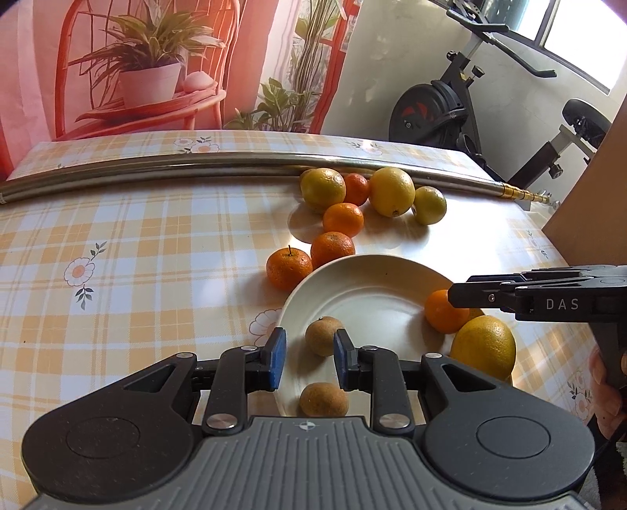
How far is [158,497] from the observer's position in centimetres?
3.5

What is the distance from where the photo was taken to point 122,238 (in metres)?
0.23

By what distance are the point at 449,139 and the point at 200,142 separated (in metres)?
1.06

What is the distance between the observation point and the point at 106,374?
15.1cm

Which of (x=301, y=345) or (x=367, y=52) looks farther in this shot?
(x=367, y=52)

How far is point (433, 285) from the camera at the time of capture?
0.25 meters

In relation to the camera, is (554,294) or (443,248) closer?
(554,294)

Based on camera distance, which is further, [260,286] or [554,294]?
[260,286]

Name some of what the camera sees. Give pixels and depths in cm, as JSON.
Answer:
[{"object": "glossy cream plate", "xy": [372, 283], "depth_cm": 24.2}, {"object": "big yellow citrus", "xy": [484, 351], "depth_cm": 17.4}, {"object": "desk", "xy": [118, 235], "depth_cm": 22.6}]

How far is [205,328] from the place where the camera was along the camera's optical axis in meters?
0.20

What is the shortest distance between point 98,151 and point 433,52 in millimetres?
1600

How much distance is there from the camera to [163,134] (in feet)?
1.19

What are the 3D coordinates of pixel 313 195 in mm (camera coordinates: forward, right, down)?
(280, 6, -69)

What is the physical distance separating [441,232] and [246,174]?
24.7 centimetres

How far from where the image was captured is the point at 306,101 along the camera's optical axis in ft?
2.83

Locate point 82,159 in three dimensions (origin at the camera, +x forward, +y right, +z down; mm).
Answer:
(288, -304, -143)

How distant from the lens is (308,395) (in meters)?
0.15

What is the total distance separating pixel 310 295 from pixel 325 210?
4.44 inches
